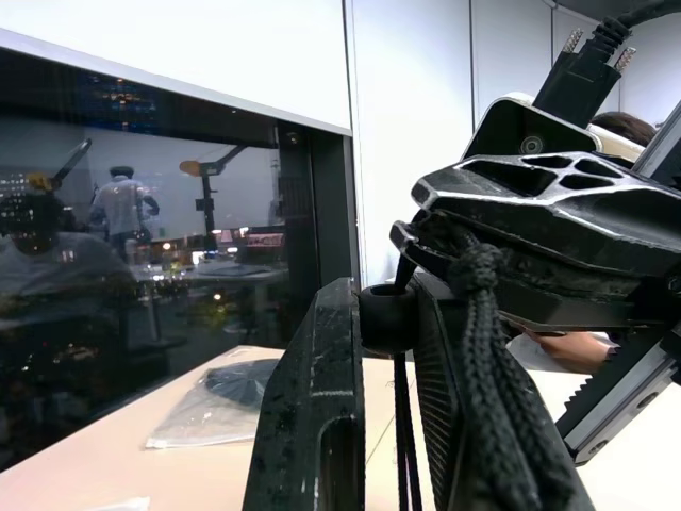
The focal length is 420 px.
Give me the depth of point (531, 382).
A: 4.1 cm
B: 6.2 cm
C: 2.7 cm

B

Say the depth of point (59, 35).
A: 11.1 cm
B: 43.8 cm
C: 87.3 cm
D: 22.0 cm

C

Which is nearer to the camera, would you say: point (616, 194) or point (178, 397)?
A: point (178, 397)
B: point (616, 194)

B

